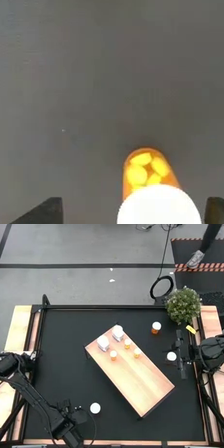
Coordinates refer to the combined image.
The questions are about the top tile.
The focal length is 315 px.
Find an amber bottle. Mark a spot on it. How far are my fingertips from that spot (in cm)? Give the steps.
Where the fingertips would meet: at (132, 212), depth ≈ 11.0 cm
Amber bottle: at (154, 212), depth ≈ 9.3 cm
Forward = object depth - fingertip depth = 9.3 - 11.0 = -1.7 cm
Right of the fingertips ≈ 0.5 cm
Down from the fingertips ≈ -0.3 cm
Straight-line distance = √(forward² + right² + down²) = √((-1.7)² + 0.5² + (-0.3)²) = 1.8 cm
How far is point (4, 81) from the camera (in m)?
0.145
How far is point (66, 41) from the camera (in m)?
0.139
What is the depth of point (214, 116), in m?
0.144
